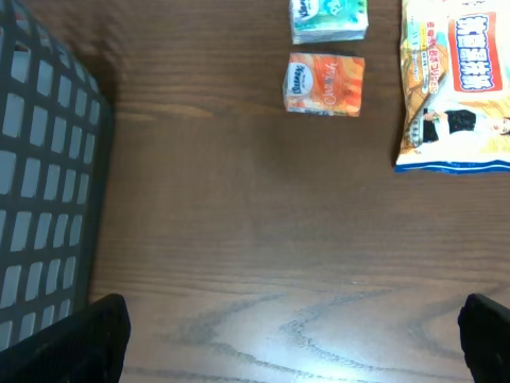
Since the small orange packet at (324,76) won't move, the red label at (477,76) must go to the left in the image to meet it.
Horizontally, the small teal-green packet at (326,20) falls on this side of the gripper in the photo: right
